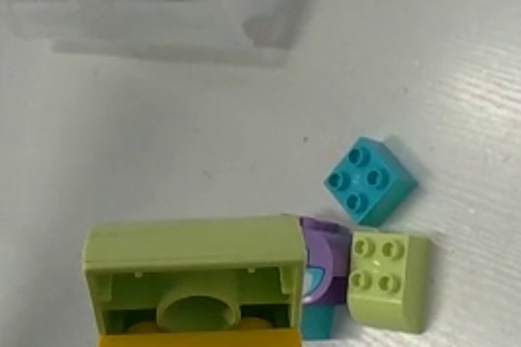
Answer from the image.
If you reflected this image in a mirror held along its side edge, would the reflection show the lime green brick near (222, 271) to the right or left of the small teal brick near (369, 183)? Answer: right
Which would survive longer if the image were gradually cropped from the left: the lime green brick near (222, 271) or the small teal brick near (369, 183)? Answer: the small teal brick
